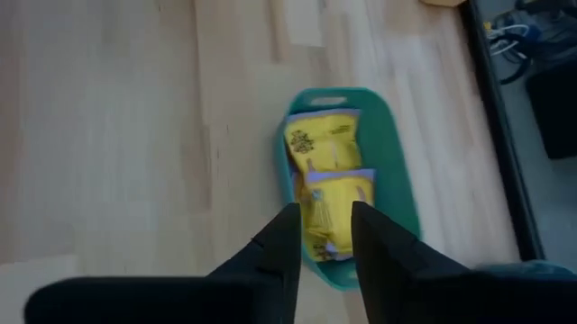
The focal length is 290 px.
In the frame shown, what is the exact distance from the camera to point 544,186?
186.5cm

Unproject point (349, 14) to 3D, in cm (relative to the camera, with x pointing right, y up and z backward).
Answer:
(6.9, 17.9, -35.0)

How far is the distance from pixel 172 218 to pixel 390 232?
193 mm

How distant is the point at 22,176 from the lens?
0.197m

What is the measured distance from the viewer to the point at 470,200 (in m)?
0.366

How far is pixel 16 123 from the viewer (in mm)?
201

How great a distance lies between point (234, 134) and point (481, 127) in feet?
1.139

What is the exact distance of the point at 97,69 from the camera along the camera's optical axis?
0.751ft

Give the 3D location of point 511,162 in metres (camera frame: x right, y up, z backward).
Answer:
(0.295, 0.002, -0.391)

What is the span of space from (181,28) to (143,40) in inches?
1.38

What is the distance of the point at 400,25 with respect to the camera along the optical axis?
38.3cm

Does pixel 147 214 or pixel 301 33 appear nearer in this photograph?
pixel 147 214

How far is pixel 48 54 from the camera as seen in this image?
0.714 feet

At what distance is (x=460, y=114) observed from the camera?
0.393m

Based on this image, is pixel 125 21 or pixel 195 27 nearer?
pixel 125 21

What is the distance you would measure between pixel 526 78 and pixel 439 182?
7.564 feet

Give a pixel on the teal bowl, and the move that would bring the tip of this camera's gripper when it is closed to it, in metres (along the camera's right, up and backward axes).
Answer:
(398, 171), offset (0.084, 0.012, -0.153)

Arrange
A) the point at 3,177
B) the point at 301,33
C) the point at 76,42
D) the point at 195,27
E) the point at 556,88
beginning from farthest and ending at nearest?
the point at 556,88 → the point at 301,33 → the point at 195,27 → the point at 76,42 → the point at 3,177
